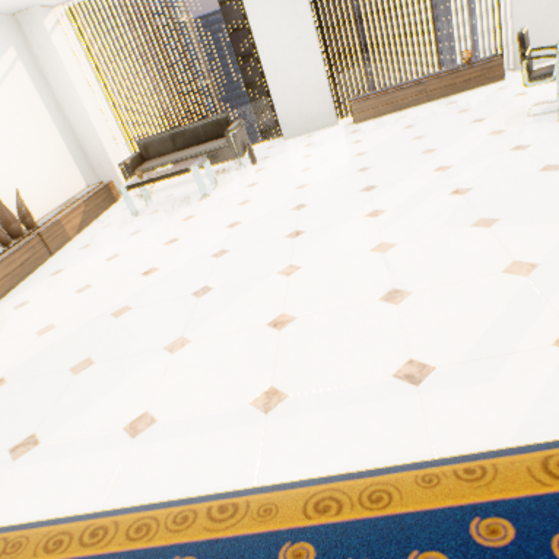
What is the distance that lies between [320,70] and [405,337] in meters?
6.78

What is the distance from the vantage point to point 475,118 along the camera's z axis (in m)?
6.00

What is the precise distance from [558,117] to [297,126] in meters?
4.63

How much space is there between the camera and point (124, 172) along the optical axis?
25.7 feet

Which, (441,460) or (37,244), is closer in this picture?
(441,460)

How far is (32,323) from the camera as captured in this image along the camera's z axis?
4.46 meters

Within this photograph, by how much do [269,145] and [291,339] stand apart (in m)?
6.55

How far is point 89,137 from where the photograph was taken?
27.9 feet

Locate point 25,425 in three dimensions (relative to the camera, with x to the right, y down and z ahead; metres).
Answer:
(-1.57, 0.92, 2.92)

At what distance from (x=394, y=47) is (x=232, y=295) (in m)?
63.2

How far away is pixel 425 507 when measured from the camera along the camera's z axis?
1585 millimetres

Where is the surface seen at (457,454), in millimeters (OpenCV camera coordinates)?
(697, 686, 1742)

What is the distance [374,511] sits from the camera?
1634 millimetres

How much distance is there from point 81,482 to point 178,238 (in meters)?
3.42

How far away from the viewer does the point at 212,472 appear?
2076 mm

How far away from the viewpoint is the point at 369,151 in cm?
620

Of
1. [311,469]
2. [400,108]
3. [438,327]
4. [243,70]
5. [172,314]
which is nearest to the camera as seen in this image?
[311,469]

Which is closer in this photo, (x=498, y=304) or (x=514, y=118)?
(x=498, y=304)

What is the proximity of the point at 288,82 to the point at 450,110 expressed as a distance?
112 inches

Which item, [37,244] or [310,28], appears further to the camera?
[310,28]

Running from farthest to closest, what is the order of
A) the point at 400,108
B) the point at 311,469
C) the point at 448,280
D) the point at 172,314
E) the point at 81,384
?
1. the point at 400,108
2. the point at 172,314
3. the point at 81,384
4. the point at 448,280
5. the point at 311,469

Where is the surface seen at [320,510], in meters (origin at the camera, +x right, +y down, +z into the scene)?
(0.16, 0.88, 1.71)

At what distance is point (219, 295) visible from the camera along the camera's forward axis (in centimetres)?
372
